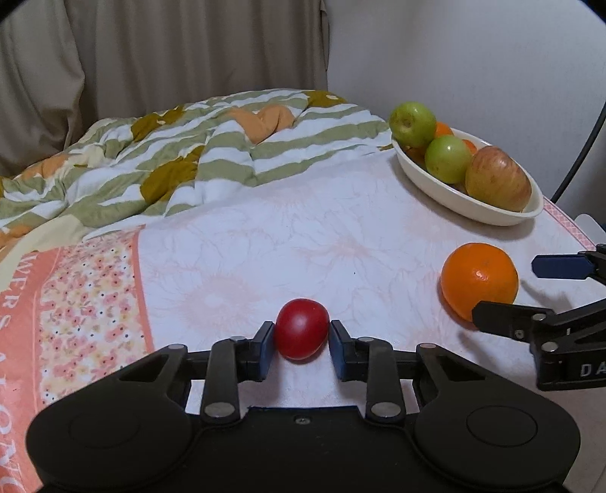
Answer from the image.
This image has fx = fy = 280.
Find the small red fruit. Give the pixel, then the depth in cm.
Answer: (301, 328), 14.6cm
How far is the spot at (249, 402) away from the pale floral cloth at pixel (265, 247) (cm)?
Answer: 11.6cm.
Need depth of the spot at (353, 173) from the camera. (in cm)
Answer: 28.7cm.
